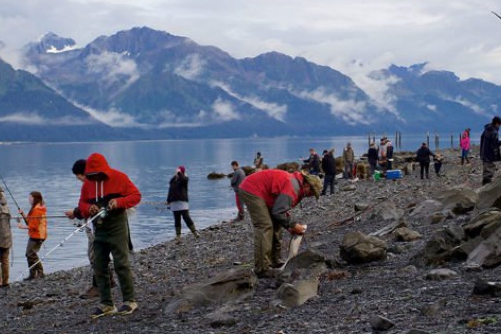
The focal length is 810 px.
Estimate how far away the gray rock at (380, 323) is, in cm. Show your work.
Edges: (369, 323), (394, 323)
True span ≈ 24.5 cm
Span in the image = 394 - 369 = 25 px
Distance from the camera = focal length * true span / span in the image = 810 * 24.5 / 25 = 793.8 cm
